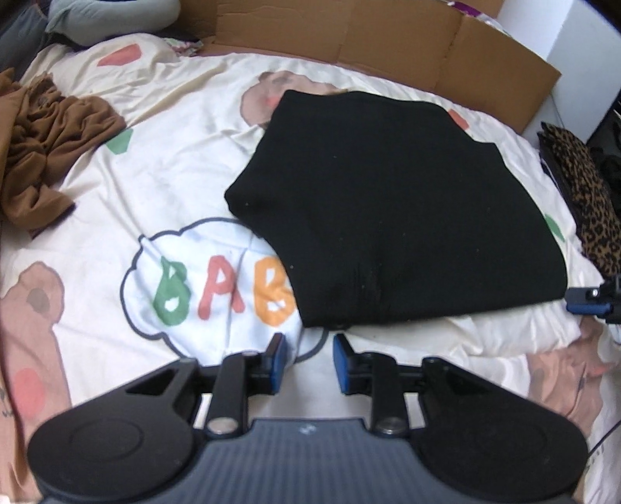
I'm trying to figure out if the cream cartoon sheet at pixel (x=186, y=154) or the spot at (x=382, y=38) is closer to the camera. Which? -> The cream cartoon sheet at pixel (x=186, y=154).
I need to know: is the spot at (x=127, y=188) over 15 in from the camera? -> No.
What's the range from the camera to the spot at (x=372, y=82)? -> 16.0 in.
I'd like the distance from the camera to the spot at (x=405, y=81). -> 18.9 in.
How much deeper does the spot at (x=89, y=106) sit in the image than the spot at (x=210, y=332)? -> 2.3 in.
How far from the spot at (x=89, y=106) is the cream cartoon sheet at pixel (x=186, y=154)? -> 6.7 in.
